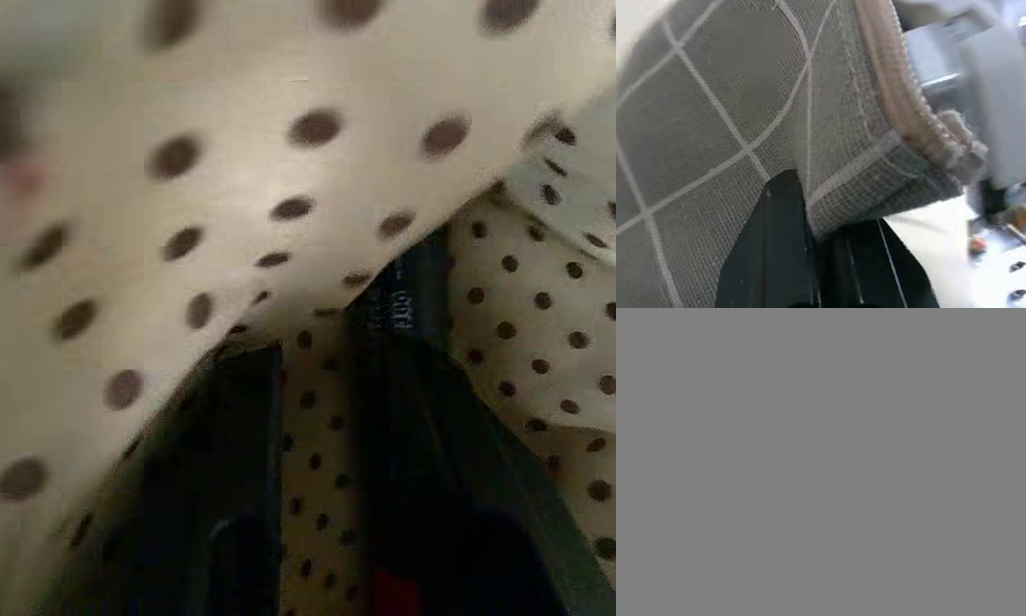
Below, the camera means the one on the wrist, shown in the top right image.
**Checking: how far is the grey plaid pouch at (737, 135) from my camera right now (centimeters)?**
11 cm.

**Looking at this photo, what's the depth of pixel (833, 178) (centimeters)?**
7 cm.

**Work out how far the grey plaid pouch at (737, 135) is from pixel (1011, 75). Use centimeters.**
7 cm.

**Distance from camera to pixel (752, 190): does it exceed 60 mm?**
Yes.

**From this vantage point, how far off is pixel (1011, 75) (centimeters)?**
9 cm.

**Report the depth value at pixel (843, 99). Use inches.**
3 in.

